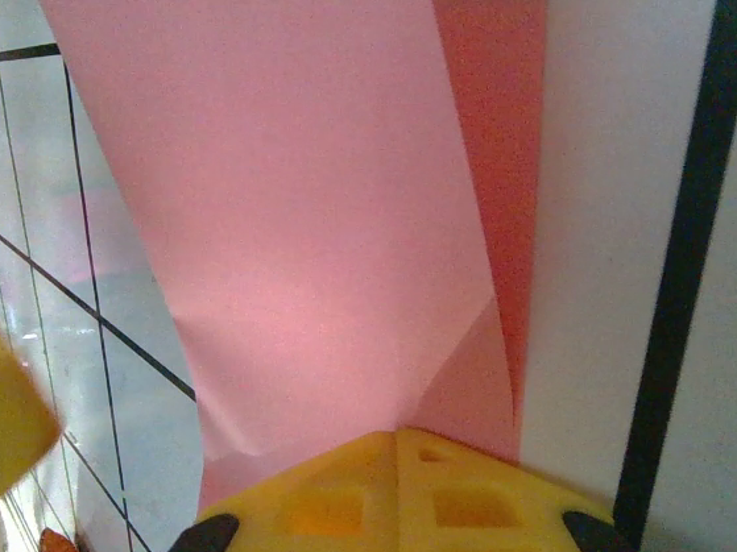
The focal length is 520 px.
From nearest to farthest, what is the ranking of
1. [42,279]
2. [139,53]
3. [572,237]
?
[572,237], [139,53], [42,279]

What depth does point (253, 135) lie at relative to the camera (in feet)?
0.32

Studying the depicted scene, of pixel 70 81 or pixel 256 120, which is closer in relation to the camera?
pixel 256 120

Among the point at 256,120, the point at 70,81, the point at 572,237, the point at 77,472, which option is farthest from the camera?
the point at 77,472

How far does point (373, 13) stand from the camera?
0.07 metres

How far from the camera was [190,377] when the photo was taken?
14.9 centimetres

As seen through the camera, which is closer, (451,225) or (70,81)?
(451,225)

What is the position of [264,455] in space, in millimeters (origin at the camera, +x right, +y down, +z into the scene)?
(-25, 44, 129)

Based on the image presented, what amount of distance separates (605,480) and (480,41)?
57mm

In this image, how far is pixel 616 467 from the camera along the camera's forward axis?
63 mm

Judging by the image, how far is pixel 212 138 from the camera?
0.11 m

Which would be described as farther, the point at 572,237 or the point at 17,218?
the point at 17,218

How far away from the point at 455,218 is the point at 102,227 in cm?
14.6

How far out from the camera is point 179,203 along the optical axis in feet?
0.41

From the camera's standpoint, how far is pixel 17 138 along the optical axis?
229 mm

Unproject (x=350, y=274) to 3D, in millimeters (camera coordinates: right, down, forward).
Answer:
(-3, 0, 89)

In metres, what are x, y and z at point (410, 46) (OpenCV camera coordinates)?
(0.006, -0.031, 0.069)

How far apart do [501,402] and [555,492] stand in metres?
0.01

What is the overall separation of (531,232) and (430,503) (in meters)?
0.04

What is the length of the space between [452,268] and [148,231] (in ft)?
0.32

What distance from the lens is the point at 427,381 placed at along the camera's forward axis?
82 mm

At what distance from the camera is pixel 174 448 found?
0.568 feet

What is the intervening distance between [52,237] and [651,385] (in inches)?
9.35
